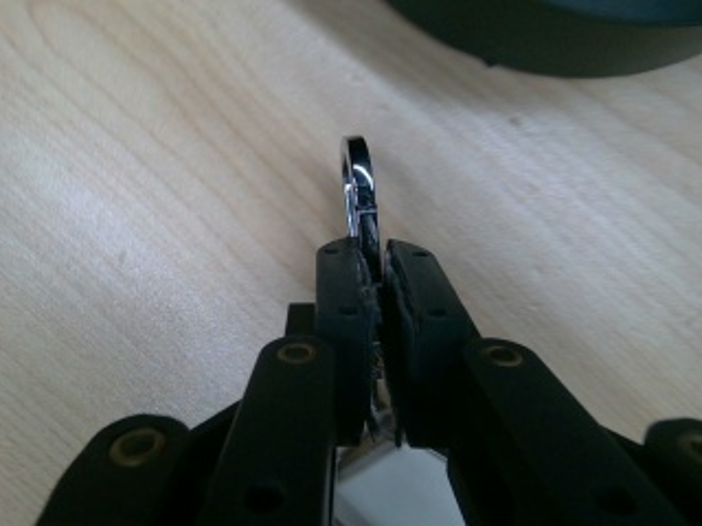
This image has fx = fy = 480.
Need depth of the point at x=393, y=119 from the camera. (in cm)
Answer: Close to 11.8 cm.
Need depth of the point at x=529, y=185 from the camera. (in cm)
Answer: Close to 12.1 cm.
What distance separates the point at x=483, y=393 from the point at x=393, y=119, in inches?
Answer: About 3.0 in apart.
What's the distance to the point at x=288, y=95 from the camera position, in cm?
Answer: Estimated at 11.7 cm.
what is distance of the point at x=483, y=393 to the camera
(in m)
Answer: Its depth is about 0.066 m.
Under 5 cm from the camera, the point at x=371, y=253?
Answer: no
